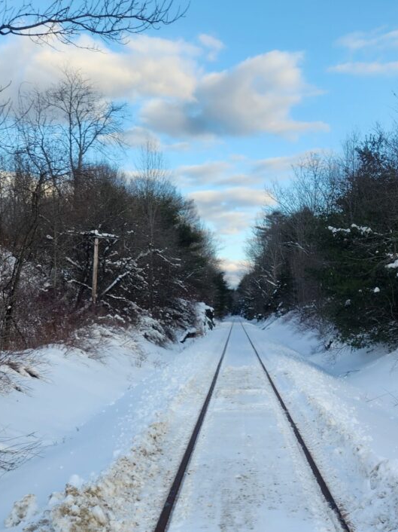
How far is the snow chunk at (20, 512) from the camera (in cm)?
459.0
